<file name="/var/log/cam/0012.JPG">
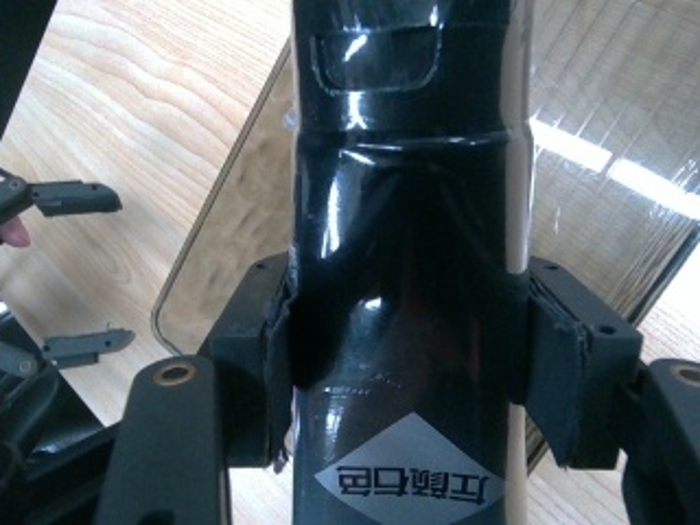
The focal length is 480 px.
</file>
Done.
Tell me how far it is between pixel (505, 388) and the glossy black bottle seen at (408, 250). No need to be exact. 3cm
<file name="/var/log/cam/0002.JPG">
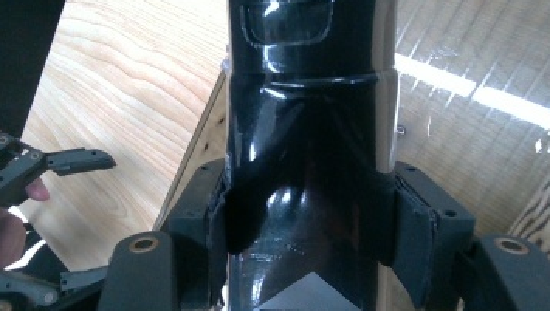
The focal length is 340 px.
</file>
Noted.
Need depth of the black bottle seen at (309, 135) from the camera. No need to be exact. Estimated at 7cm.
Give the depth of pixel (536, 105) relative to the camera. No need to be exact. It's roughly 17cm from the lens.
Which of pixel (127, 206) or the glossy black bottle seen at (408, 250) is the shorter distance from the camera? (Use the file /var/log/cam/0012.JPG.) the glossy black bottle seen at (408, 250)
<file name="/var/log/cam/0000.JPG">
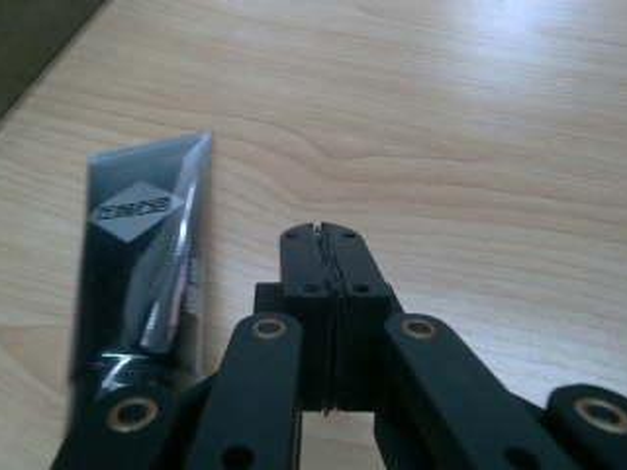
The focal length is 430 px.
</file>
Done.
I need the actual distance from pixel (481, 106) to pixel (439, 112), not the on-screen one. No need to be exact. Close to 2cm.
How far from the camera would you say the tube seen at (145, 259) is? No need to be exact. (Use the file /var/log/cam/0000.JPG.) Close to 15cm.
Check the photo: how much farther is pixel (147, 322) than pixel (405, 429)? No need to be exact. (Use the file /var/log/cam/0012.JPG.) Something like 24cm.
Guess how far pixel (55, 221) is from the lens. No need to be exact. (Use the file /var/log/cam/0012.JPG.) That's 36cm.
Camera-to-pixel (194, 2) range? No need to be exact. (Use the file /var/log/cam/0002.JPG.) It's roughly 27cm from the lens.
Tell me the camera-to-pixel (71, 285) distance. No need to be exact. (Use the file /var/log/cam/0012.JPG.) About 35cm.
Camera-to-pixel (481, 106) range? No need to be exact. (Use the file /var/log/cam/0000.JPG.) 20cm from the camera.
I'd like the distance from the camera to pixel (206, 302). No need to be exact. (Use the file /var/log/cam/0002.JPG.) That's 7cm.
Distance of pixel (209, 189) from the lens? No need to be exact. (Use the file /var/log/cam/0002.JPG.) Depth: 8cm.
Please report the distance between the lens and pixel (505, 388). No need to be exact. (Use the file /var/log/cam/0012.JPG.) That's 8cm.
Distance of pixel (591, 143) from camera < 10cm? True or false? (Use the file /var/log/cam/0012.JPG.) false
